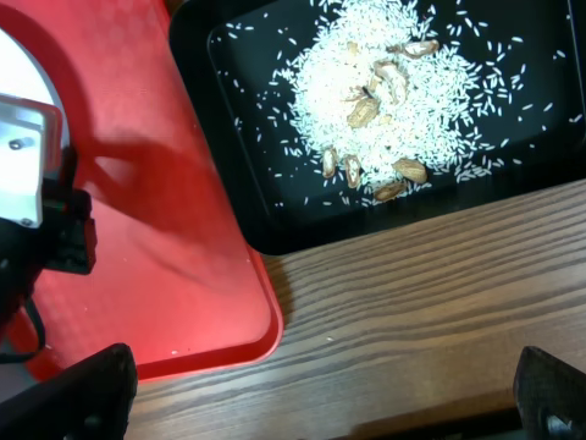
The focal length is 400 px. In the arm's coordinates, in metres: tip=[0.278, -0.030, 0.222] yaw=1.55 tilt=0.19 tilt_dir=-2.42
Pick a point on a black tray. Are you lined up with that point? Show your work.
Black tray: at (585, 147)
Going straight down, the gripper lands at: (363, 180)
Error right in the picture: about 0.156 m
Error up in the picture: about 0.030 m
Picture right, in the arm's axes = (cos(yaw), sin(yaw)) = (cos(1.55), sin(1.55)) = (0.021, 1.000)
Picture up, in the arm's axes = (-sin(yaw), cos(yaw)) = (-1.000, 0.021)
Move = error right * picture right + error up * picture up = 0.156 * (0.021, 1.000) + 0.030 * (-1.000, 0.021) = (-0.027, 0.157) m
New position = tip + move = (0.278, -0.030) + (-0.027, 0.157) = (0.251, 0.127) m
Length of the move = sqrt((-0.027)^2 + 0.157^2) = 0.159 m
Lined up (within 0.02 m)? 0.159 >= 0.02, so no
